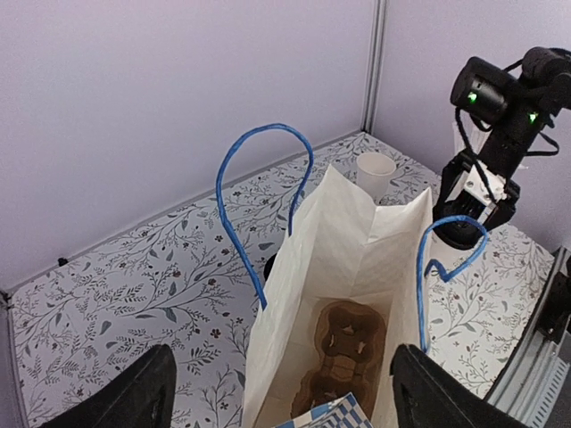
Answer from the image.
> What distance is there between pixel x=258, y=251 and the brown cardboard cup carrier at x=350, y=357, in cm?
My estimate is 27.6 centimetres.
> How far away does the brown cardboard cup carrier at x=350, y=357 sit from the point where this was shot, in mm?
That's 406 millimetres.
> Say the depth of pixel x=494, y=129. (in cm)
The camera is 30.9 centimetres from pixel x=494, y=129.
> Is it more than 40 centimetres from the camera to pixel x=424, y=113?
Yes
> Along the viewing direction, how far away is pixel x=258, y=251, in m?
Approximately 0.595 metres.
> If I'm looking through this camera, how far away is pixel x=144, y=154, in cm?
It's roughly 58.9 centimetres from the lens.
